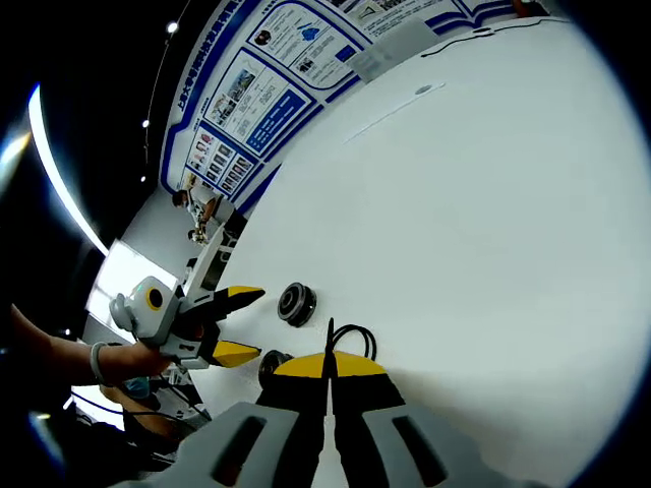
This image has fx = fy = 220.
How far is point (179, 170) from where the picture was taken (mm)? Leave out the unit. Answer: 2983
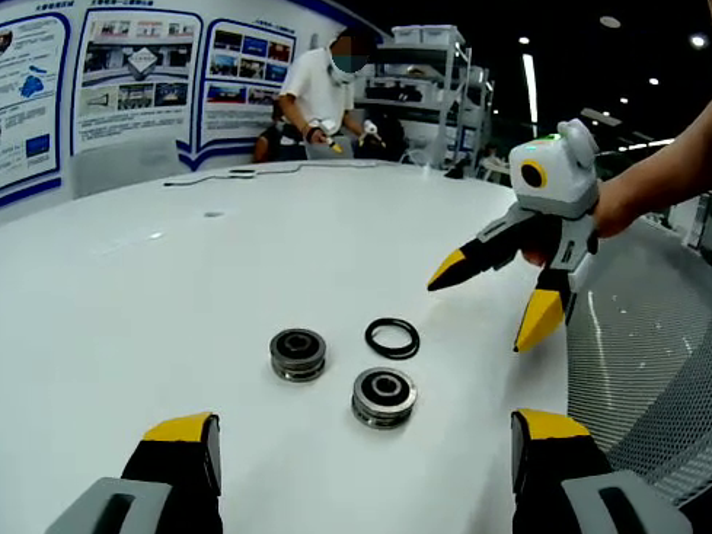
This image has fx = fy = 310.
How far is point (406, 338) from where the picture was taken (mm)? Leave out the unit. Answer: 269
